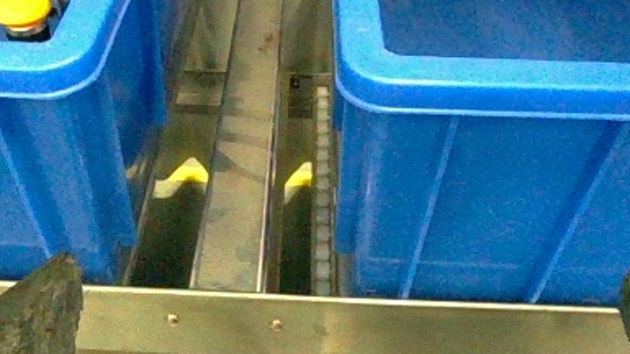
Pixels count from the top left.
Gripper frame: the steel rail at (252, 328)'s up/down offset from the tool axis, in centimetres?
down: 18.9

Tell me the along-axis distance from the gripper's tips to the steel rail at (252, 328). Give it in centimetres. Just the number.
16.2

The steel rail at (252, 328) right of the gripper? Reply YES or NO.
NO

